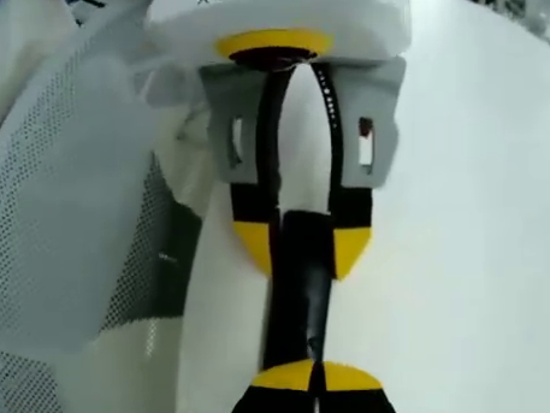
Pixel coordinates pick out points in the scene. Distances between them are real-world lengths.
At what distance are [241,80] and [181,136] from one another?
118.0 cm

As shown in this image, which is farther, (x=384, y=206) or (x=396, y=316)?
(x=384, y=206)

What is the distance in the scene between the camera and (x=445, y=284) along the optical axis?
0.15 metres

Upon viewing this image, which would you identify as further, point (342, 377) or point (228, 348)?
point (228, 348)

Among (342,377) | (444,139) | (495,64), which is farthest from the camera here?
(495,64)

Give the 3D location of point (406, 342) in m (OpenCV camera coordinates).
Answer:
(0.089, 0.094, 0.141)

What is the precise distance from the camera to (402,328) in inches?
5.73

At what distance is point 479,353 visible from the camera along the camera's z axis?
0.12m

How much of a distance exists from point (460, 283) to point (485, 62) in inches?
13.40

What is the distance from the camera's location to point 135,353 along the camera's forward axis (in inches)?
41.49

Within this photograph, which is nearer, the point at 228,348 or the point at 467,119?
the point at 228,348

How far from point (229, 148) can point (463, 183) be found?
0.19m

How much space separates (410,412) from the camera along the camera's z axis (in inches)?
4.68

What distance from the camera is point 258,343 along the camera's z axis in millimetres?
156

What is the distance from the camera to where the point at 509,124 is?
0.628 ft

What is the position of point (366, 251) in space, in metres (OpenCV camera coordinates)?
(0.064, 0.031, 0.170)

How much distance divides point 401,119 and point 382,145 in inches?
5.18

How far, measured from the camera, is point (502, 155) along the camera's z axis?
0.587ft

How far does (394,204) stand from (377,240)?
0.03 metres

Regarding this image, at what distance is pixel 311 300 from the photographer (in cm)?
15.2

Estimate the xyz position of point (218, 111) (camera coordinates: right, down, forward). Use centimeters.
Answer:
(-2.9, -4.7, 11.9)

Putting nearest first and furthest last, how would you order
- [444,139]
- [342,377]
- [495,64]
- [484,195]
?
[342,377] → [484,195] → [444,139] → [495,64]
